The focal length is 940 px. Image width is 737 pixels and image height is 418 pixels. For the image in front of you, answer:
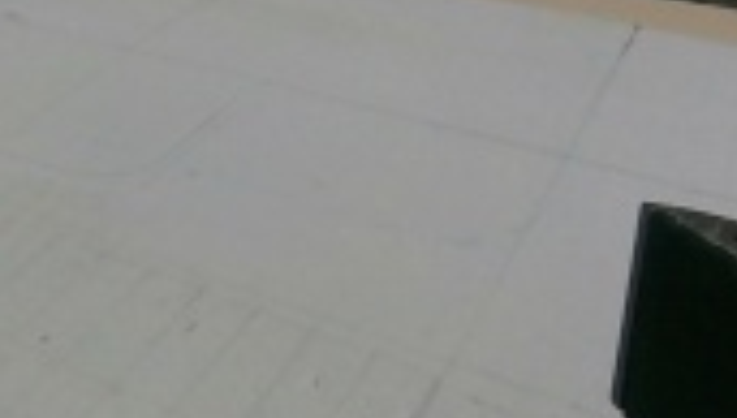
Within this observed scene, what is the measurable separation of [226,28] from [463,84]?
11.9 centimetres

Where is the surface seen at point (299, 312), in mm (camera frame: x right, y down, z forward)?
(-22, 32, 289)

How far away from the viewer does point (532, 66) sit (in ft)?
1.42

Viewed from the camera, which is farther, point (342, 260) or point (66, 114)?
point (66, 114)

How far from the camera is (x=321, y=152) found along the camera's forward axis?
365 millimetres

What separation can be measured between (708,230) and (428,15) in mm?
387

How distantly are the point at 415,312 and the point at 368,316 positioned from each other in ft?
0.05

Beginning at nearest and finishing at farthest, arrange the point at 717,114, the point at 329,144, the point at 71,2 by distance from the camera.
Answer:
the point at 329,144, the point at 717,114, the point at 71,2

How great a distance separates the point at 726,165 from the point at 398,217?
0.13 metres

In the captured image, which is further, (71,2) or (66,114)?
(71,2)

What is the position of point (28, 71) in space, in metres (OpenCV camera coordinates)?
(-0.155, -0.063, 0.408)

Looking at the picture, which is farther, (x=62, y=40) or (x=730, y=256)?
(x=62, y=40)

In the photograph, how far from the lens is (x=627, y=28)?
18.46 inches

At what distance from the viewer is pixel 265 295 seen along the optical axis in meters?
0.29

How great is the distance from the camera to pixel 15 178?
1.107ft

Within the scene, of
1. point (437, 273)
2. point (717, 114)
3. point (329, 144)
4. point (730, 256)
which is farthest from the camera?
point (717, 114)

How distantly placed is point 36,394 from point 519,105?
0.23m

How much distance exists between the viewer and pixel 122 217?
1.056 feet

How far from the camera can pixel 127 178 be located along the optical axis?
0.34 m

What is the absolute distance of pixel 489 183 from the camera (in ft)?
1.17

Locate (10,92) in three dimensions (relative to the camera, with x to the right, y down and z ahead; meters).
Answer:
(-0.156, -0.051, 0.390)

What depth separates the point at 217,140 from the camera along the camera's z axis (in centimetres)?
36.9
